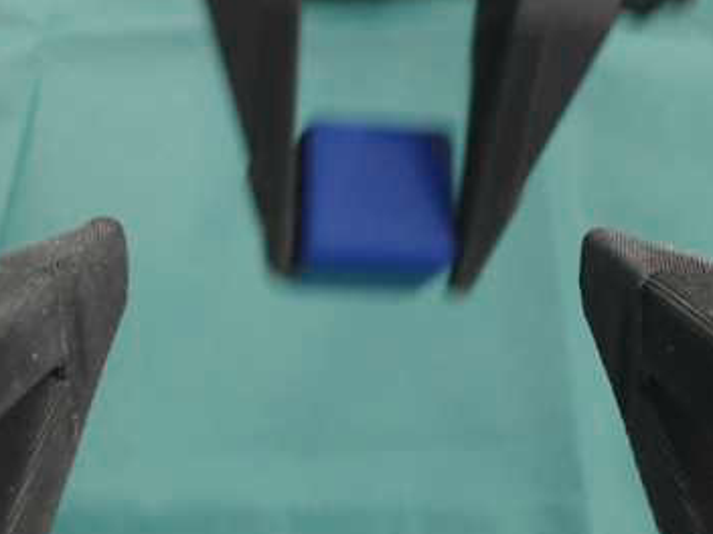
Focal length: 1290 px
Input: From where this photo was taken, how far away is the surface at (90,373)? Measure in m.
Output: 0.152 m.
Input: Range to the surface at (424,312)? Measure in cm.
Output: 52.9 cm.
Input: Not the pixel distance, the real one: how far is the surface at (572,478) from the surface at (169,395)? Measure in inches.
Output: 6.2 in.
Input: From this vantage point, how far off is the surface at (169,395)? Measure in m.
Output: 0.502 m.
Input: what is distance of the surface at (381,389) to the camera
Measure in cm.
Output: 50.6 cm.
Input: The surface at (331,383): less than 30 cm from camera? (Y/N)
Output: N.
